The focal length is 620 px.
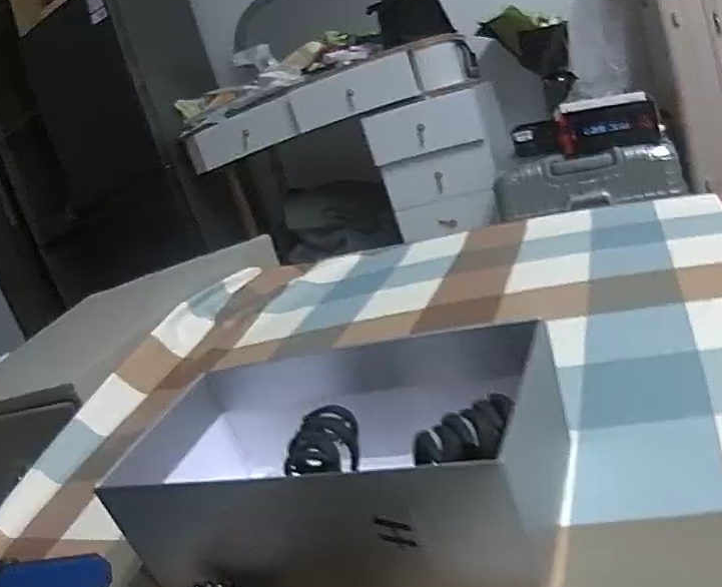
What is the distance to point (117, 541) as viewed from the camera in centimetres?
32.0

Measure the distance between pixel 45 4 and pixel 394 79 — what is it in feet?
5.20

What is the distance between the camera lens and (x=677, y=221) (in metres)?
0.49

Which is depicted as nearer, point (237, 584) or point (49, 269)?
point (237, 584)

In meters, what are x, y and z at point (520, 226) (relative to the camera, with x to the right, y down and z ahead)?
(0.158, -0.070, 0.610)

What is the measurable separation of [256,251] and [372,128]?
3.670 ft

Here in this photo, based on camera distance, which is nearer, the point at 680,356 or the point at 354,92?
the point at 680,356

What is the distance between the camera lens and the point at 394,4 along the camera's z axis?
1.69 m

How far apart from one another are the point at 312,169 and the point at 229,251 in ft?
5.33

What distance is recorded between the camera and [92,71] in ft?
6.48

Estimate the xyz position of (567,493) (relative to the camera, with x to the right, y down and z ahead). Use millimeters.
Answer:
(82, 79, 228)

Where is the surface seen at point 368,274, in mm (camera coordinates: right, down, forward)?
(7, -19, 625)

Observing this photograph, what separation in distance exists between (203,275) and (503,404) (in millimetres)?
548

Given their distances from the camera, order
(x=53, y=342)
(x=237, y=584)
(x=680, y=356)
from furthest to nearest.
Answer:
1. (x=53, y=342)
2. (x=680, y=356)
3. (x=237, y=584)

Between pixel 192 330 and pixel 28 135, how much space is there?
2234mm

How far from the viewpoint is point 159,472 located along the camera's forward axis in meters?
0.28

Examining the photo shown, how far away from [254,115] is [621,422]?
5.959ft

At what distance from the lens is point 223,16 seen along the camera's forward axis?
7.436 feet

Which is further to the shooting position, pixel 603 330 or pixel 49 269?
pixel 49 269

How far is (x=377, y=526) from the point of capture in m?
0.19

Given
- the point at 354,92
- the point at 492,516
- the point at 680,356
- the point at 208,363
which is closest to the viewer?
the point at 492,516

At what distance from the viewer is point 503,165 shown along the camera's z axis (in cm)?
161.4

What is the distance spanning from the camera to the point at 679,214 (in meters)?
0.50
